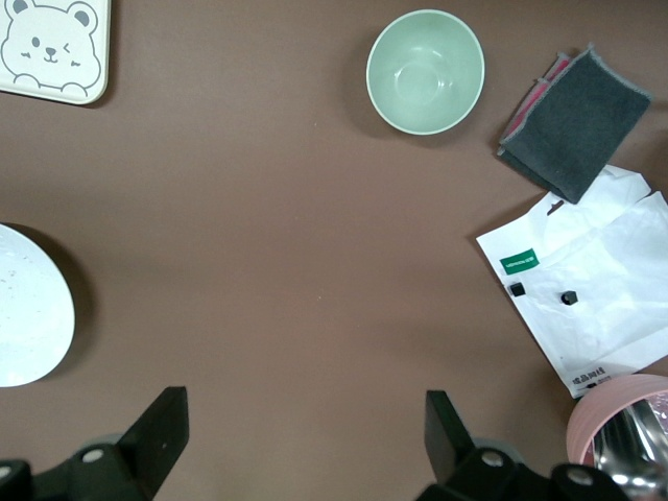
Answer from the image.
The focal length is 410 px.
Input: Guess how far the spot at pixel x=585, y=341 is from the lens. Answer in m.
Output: Estimated at 0.514 m.
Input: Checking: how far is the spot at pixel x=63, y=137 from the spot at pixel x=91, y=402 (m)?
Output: Roughly 0.363 m.
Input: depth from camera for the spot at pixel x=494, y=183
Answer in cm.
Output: 48.2 cm.
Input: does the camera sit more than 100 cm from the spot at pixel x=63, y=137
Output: no
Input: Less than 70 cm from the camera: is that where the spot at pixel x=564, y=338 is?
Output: yes
